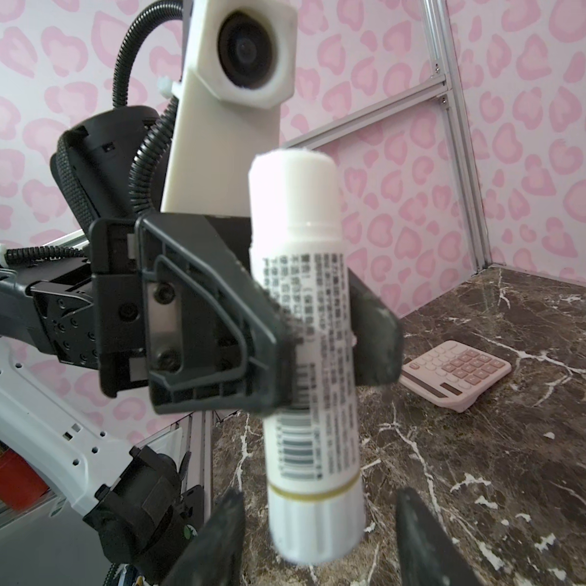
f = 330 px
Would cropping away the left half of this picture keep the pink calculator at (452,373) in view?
Yes.
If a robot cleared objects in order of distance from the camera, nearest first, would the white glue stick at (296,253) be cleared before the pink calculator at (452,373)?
Yes.
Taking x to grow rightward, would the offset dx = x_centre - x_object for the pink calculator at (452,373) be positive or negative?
Negative.
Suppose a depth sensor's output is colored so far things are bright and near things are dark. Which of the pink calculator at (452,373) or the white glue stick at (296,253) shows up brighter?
The pink calculator.
